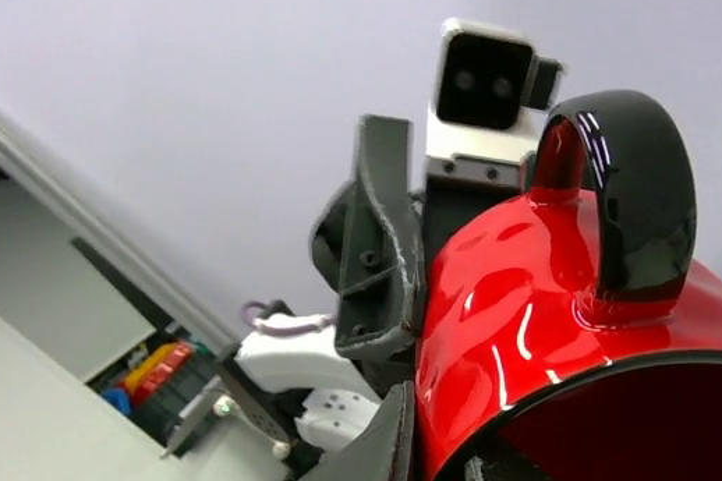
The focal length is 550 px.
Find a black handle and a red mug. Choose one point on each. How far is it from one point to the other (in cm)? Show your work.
Black handle: pixel (618, 134), depth ≈ 9.0 cm
Red mug: pixel (580, 342), depth ≈ 9.8 cm
Offset in the image plane ≈ 3.5 cm
Depth offset = 9.8 - 9.0 = 0.8 cm
Straight-line distance = √(offset in the image plane² + depth offset²) = √(3.5² + 0.8²) = 3.6 cm
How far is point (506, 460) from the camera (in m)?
0.093
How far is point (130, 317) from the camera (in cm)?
318.2
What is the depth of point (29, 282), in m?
2.942
